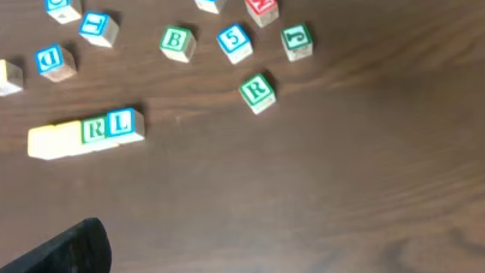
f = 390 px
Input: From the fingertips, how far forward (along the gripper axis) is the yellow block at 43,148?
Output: 292 mm
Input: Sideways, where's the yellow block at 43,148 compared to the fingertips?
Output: 279 mm to the left
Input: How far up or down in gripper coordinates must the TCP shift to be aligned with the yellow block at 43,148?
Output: 154 mm down
